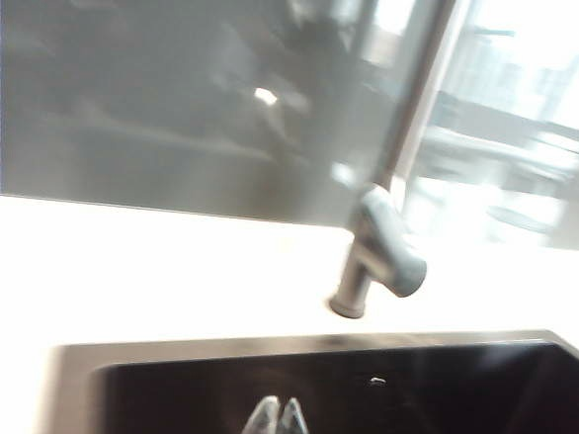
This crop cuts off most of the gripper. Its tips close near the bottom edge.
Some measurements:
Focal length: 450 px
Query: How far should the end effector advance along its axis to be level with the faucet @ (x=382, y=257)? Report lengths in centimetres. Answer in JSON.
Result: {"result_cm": 24}
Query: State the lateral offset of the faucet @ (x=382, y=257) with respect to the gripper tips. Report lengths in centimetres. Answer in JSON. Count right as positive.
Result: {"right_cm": 5}
